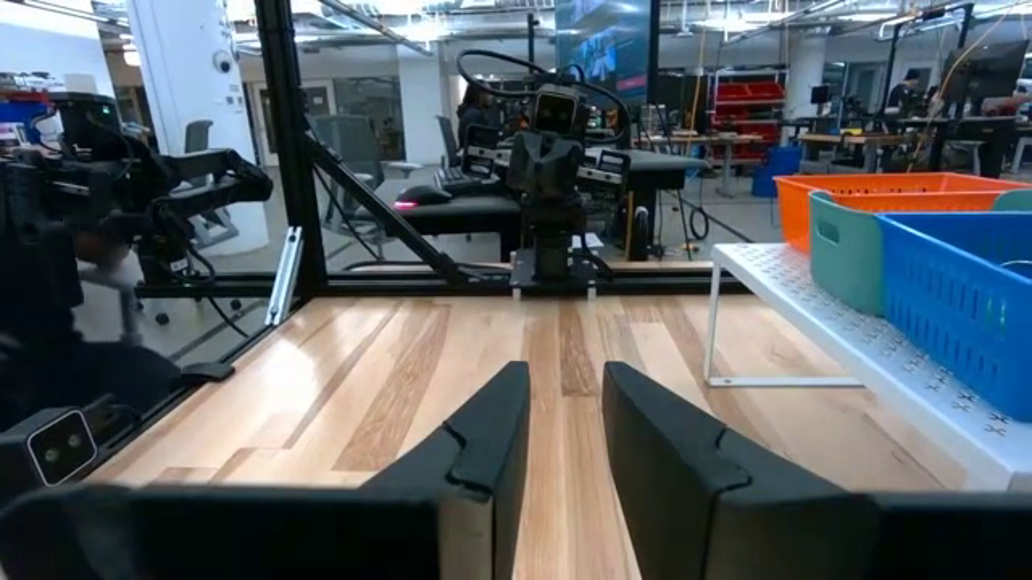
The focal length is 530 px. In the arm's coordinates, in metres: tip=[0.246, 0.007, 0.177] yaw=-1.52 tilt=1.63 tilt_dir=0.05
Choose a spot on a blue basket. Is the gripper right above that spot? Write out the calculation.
Blue basket: at (958, 298)
Where the gripper would land: below the picture
Gap right in the picture ≈ 0.175 m
Gap up in the picture ≈ 0.111 m
Picture right, in the arm's axes = (cos(yaw), sin(yaw)) = (cos(-1.52), sin(-1.52)) = (0.051, -0.999)
Picture up, in the arm's axes = (-sin(yaw), cos(yaw)) = (0.999, 0.051)
Move = gap right × picture right + gap up × picture up = 0.175 × (0.051, -0.999) + 0.111 × (0.999, 0.051) = (0.120, -0.169) m
Goal = tip + move = (0.246, 0.007) + (0.120, -0.169) = (0.366, -0.162) m
Distance to move = √(0.120² + (-0.169)²) = 0.207 m
Lined up (within 0.02 m)? 0.207 ≥ 0.02, so no
